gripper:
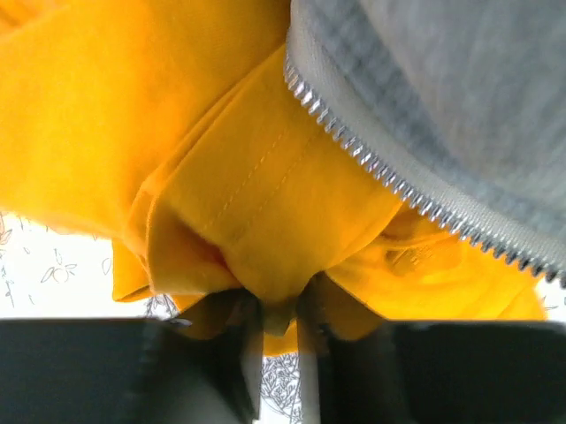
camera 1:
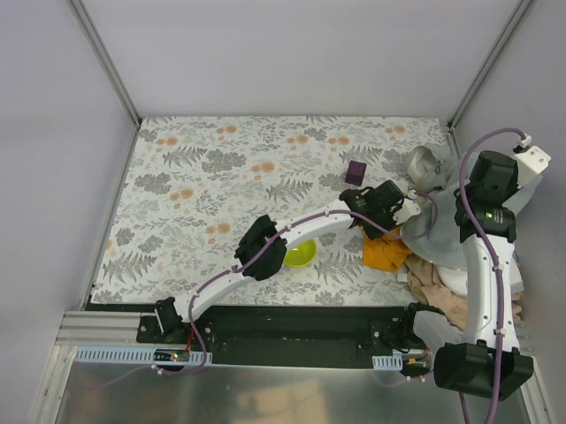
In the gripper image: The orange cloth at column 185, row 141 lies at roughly 9.9 cm from the camera.
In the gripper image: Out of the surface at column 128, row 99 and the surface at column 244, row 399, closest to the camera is the surface at column 244, row 399.
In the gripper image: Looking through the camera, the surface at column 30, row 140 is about 10.7 cm away.
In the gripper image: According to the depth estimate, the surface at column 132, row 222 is 10.6 cm from the camera.
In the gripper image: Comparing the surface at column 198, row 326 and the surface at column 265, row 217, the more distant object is the surface at column 265, row 217.
